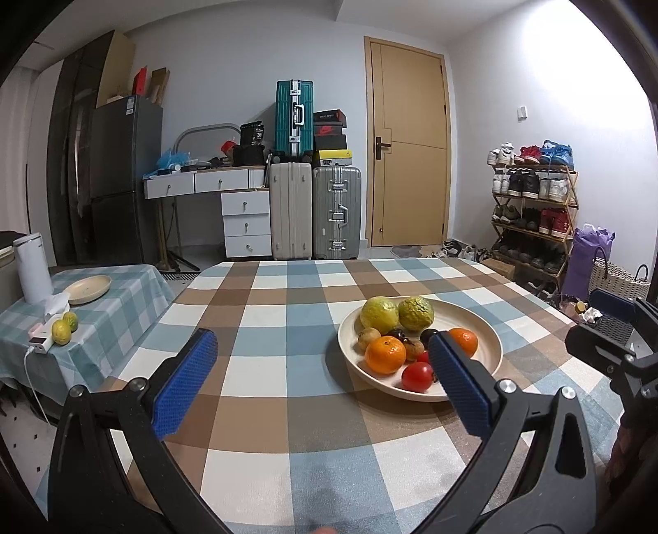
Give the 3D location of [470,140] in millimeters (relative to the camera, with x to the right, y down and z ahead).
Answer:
(2017, -1608, 2748)

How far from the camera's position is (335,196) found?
2155mm

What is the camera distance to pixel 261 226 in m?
2.198

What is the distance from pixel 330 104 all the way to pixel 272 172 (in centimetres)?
142.2

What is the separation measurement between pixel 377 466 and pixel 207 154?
10.174 feet

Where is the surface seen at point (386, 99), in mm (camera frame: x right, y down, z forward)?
(835, -2067, 2758)

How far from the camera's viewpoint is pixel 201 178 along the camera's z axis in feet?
6.674

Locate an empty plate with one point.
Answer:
[89, 288]

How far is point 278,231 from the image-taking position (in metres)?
2.210

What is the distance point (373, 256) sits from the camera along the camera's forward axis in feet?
9.639

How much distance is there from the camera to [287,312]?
16.88 inches

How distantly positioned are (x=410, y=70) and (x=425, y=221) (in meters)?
2.223

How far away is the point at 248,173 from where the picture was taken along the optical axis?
207.5cm

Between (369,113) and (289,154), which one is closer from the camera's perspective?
(289,154)

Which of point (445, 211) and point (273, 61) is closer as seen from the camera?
point (273, 61)

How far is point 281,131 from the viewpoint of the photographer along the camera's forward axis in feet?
6.661

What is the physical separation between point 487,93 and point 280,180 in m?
2.834

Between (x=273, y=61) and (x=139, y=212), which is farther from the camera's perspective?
(x=273, y=61)
